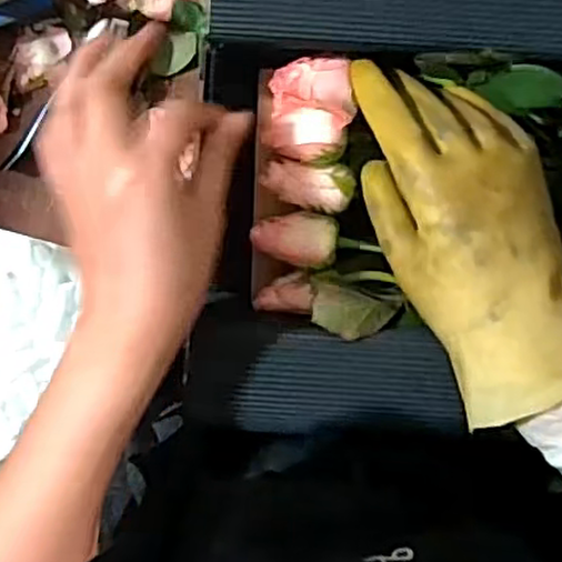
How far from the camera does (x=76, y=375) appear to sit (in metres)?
0.37

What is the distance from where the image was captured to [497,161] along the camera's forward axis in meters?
0.38

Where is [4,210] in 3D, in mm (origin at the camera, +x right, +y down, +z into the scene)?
(-216, -54, 567)

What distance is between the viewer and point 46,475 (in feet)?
1.19

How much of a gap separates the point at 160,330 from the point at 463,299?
0.478ft

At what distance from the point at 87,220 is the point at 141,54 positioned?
0.09 metres

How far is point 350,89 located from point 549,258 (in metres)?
0.13

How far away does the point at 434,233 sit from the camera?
1.236ft

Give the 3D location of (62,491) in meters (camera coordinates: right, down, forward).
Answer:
(-0.102, 0.097, 0.356)

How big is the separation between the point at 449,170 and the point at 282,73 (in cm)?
10.2

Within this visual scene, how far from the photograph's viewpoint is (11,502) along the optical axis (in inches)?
14.58

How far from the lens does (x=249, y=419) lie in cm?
41.3

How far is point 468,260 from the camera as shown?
1.227 feet

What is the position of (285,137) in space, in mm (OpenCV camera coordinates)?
(3, -79, 407)

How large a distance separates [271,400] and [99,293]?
112mm

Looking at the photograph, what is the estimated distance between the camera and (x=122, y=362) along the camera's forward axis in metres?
0.36

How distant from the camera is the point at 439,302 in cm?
38.8
